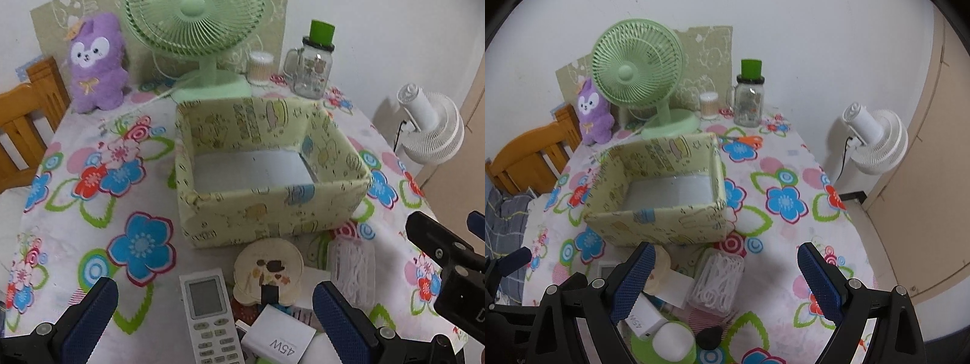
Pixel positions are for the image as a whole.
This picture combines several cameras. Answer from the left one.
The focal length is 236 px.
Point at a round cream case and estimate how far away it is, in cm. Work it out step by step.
Position in the image: (268, 273)
Edge pixels: (233, 271), (303, 272)
Apparent size = √((303 - 233)² + (272 - 271)²) = 70 px
Physical size ≈ 7.3 cm
Distance from the camera = focal length × physical size / apparent size = 236 × 7.3 / 70 = 24.6 cm
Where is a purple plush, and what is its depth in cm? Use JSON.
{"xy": [96, 63], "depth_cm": 35.7}
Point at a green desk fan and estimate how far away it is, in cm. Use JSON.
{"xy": [198, 22], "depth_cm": 24.9}
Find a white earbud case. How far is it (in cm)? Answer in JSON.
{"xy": [320, 360], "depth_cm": 17.2}
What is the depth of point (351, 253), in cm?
24.7
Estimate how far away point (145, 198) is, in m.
0.310
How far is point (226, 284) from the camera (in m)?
0.246
